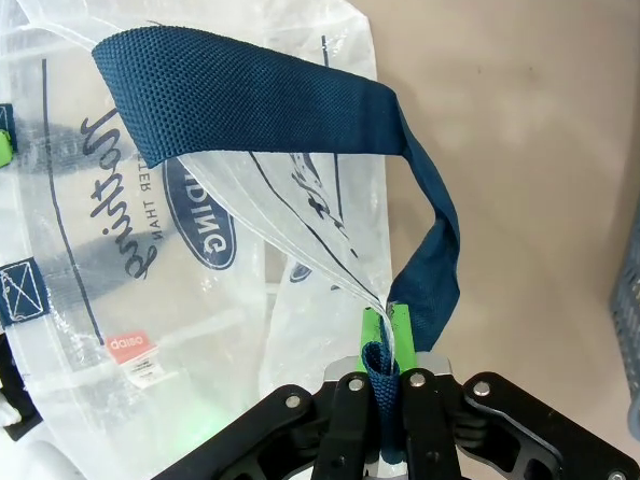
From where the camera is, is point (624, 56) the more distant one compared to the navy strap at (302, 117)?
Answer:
yes
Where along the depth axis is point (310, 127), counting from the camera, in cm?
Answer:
13.8 cm from the camera.
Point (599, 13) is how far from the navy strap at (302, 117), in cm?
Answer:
25.4 cm
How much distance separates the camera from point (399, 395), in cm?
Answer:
I'd estimate 9.9 cm.
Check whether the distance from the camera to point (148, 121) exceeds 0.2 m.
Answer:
no
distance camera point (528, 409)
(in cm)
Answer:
About 8.3 cm.
